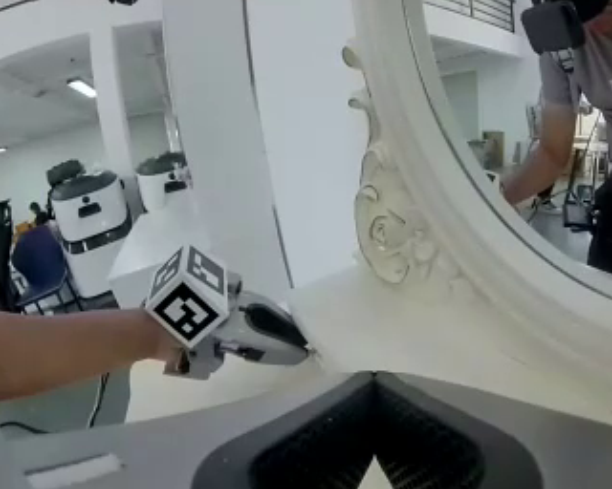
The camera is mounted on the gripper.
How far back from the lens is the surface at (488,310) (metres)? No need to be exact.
About 0.24 metres

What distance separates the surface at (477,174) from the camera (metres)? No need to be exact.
About 0.23 metres

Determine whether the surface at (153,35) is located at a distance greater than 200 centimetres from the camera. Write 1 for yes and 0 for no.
1

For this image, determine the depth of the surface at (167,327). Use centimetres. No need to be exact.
About 29 centimetres

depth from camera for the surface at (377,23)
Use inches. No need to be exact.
About 9 inches

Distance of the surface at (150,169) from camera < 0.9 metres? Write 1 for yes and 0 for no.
0

